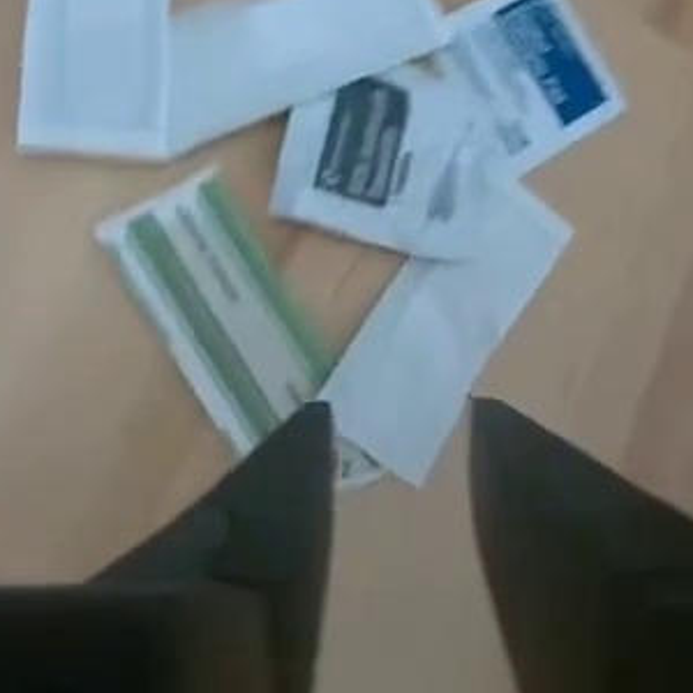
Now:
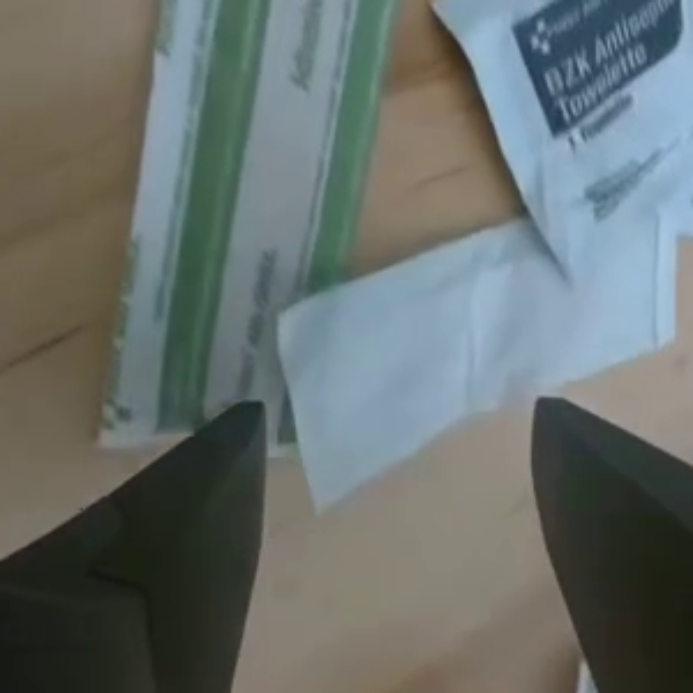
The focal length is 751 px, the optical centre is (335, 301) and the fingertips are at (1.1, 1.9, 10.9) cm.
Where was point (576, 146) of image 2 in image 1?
[399, 201]
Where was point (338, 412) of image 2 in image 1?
[387, 427]
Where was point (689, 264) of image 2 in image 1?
[543, 186]
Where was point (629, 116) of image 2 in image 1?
[416, 160]
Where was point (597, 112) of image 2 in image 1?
[394, 176]
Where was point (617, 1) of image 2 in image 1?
[353, 124]
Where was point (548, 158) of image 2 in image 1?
[389, 220]
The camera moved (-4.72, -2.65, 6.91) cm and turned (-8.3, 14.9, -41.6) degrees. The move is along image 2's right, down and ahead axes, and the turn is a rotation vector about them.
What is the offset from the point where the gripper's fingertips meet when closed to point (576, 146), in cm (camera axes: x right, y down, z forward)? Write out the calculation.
Match in image 1: (399, 201)
Lens distortion: small
Corrected for the turn = (399, 201) rotated by (8.3, -14.9, 41.6) degrees = (309, 98)
Parallax in x = 309 - 576 = -267 px
Pixels from centre = 309 - 335 = -26 px
Depth = (focal length × move right - pixels from centre × move ahead) / parallax = (751 × (-4.72) - (-26) × 6.91) / (-267) = (-3544.72 - (-179.66)) / (-267) = -3365.06 / (-267) = 12.6 cm
Right of the camera = (x - centre x) × depth / focal length = (576 - 335) × 12.6 / 751 = 4.0 cm
Down from the camera = (y - centre y) × depth / focal length = (146 - 301) × 12.6 / 751 = -2.6 cm
From the fingertips = (right, down, depth) - fingertips = (4.0, -2.6, 12.6) - (1.1, 1.9, 10.9) = (2.9, -4.5, 1.7) cm
Would closing now pinch that exact spot? no
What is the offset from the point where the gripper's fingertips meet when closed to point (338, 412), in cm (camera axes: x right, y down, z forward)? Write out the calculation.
Match in image 1: (387, 427)
Lens distortion: small
Corrected for the turn = (387, 427) rotated by (8.3, -14.9, 41.6) degrees = (146, 261)
Parallax in x = 146 - 338 = -192 px
Pixels from centre = 146 - 335 = -189 px
Depth = (focal length × move right - pixels from centre × move ahead) / parallax = (751 × (-4.72) - (-189) × 6.91) / (-192) = (-3544.72 - (-1305.99)) / (-192) = -2238.73 / (-192) = 11.7 cm
Right of the camera = (x - centre x) × depth / focal length = (338 - 335) × 11.7 / 751 = 0.0 cm
Down from the camera = (y - centre y) × depth / focal length = (412 - 301) × 11.7 / 751 = 1.7 cm
From the fingertips = (right, down, depth) - fingertips = (0.0, 1.7, 11.7) - (1.1, 1.9, 10.9) = (-1.1, -0.2, 0.8) cm
Would closing now pinch that exact spot? maybe
